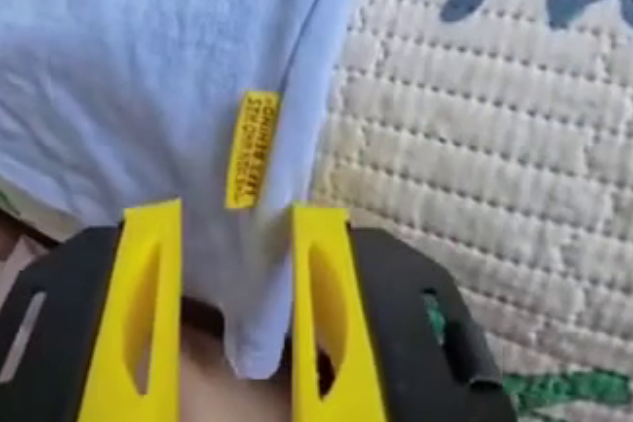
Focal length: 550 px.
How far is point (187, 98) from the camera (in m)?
0.20
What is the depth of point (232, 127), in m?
0.19
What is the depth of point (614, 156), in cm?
13.1
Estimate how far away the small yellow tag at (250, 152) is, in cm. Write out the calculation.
True size ~ 3.8 cm
Opposite edges: (238, 209), (263, 93)
Apparent size = sqrt((263 - 238)**2 + (209 - 93)**2) = 119 px
Depth = focal length * true size / apparent size = 550 * 3.8 / 119 = 17.6 cm
